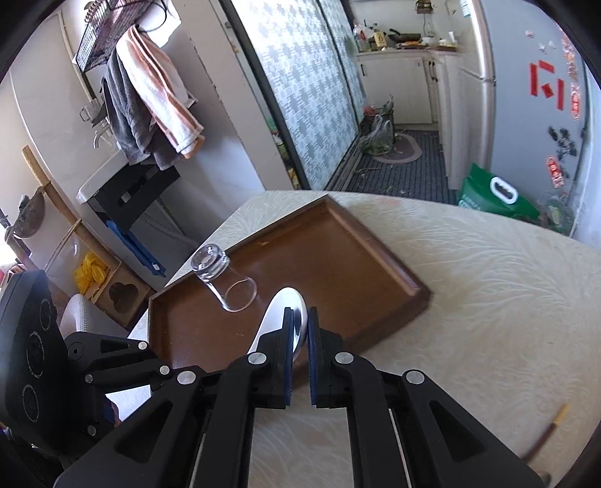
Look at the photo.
Question: Identify the one closer to the camera: the point at (378,391) or the point at (224,155).
Answer: The point at (378,391).

Question: I'm trying to figure out if the point at (320,163) or the point at (353,177) is closer to the camera. Which?
Answer: The point at (320,163).

Question: camera to the point at (325,176) distance pls
Answer: Approximately 1111 mm.

Question: Is the point at (305,163) less than 1900 mm out from the lens?
Answer: Yes.

Question: Distance from camera to the point at (327,288): does it exceed 400 mm?
Answer: No.

